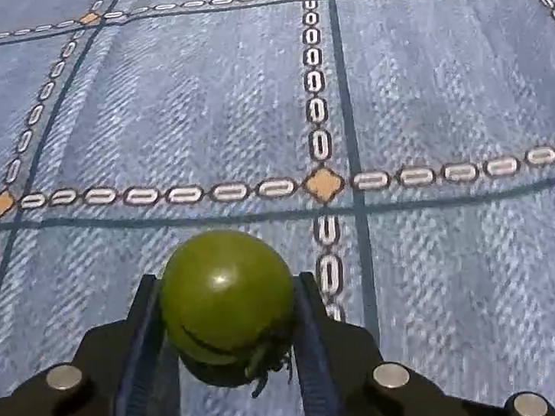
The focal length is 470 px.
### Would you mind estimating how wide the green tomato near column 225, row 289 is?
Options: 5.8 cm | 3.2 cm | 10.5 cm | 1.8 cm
3.2 cm

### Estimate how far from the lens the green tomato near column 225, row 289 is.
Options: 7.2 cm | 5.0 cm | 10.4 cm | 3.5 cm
10.4 cm

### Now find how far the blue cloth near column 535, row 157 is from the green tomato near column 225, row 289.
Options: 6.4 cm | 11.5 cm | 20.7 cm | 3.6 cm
11.5 cm

